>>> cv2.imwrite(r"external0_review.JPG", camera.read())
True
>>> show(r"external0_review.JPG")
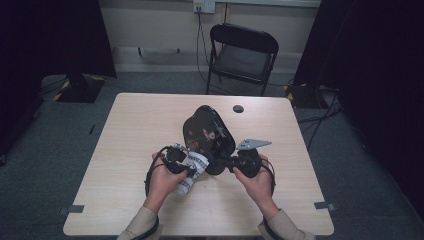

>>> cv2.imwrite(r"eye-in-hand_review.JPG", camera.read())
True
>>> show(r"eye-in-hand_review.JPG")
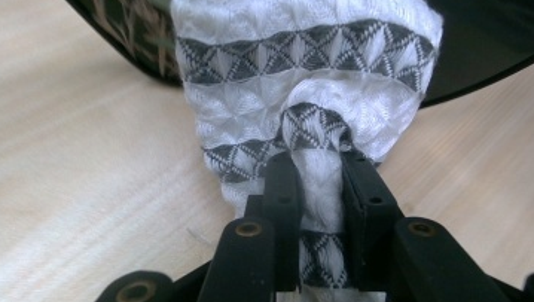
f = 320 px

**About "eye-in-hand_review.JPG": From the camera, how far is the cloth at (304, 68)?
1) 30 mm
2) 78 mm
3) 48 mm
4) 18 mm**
2)

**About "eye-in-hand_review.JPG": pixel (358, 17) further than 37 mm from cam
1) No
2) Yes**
2)

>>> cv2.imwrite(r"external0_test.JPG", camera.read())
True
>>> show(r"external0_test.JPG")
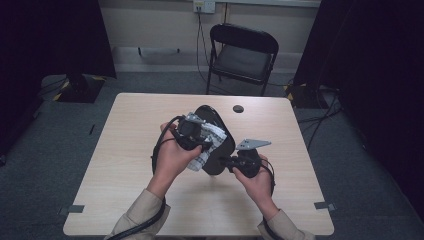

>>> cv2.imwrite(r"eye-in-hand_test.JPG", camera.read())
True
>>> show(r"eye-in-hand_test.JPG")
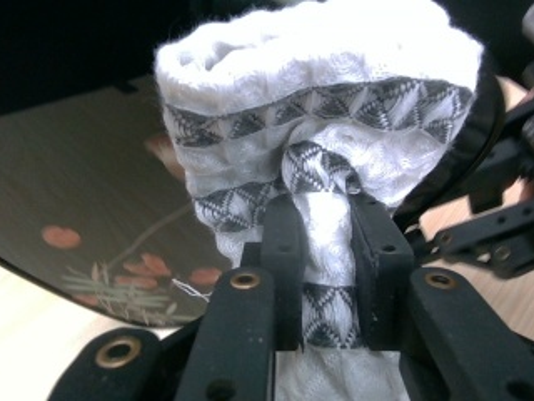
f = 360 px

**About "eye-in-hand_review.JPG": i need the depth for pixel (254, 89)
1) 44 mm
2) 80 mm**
2)

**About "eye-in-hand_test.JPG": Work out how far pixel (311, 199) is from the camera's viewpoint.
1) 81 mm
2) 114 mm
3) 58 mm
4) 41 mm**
1)

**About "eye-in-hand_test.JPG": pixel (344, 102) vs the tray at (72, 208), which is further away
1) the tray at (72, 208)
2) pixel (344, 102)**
1)

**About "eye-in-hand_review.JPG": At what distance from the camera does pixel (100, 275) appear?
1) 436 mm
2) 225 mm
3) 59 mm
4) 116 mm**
4)

